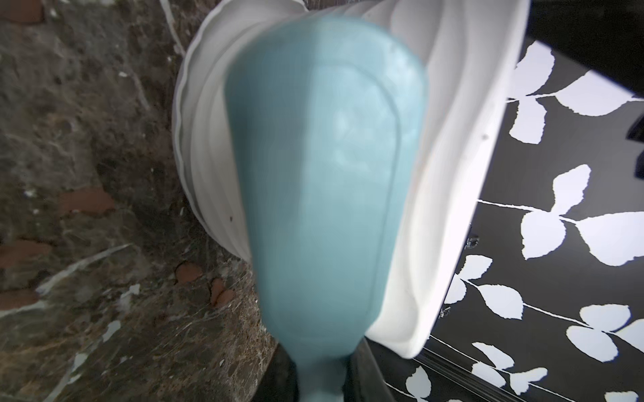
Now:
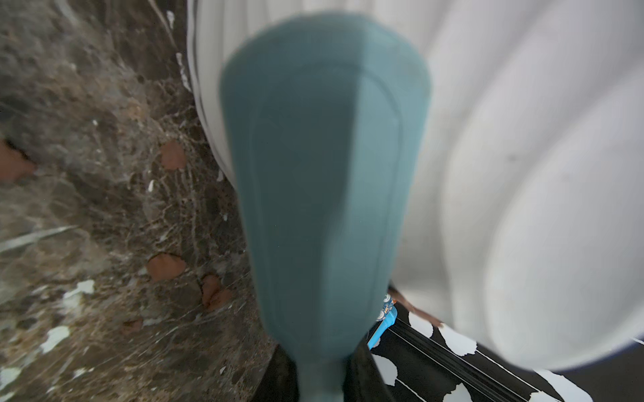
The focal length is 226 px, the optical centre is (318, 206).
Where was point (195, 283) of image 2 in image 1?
[205, 285]
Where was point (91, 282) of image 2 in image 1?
[138, 286]
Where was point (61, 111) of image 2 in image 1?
[134, 164]
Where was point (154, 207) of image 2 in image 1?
[183, 227]
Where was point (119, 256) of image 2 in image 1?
[157, 265]
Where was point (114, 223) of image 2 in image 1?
[156, 240]
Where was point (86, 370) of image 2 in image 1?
[127, 357]
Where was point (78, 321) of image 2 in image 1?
[127, 316]
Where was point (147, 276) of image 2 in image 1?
[174, 280]
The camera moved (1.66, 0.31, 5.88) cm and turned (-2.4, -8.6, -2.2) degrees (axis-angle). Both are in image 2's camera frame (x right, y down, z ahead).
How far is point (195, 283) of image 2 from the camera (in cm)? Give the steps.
Match in image 1: (205, 285)
Lens distortion: small
Corrected for the turn = (205, 285) rotated by (2.4, 8.6, 2.2) degrees = (243, 267)
Shift in x = 243 − 195 = 48 px
Pixels from centre = 243 − 318 = -75 px
Depth = (focal length × move right − pixels from centre × move ahead) ÷ shift = (226 × 1.66 − (-75) × 5.88) ÷ 48 = (375.16 − (-441)) ÷ 48 = 816.16 ÷ 48 = 17.0 cm
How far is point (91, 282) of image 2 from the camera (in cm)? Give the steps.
Match in image 1: (138, 286)
Lens distortion: small
Corrected for the turn = (138, 286) rotated by (2.4, 8.6, 2.2) degrees = (187, 263)
Shift in x = 187 − 91 = 96 px
Pixels from centre = 187 − 318 = -131 px
Depth = (focal length × move right − pixels from centre × move ahead) ÷ shift = (226 × 1.66 − (-131) × 5.88) ÷ 96 = (375.16 − (-770.28)) ÷ 96 = 1145.44 ÷ 96 = 11.9 cm
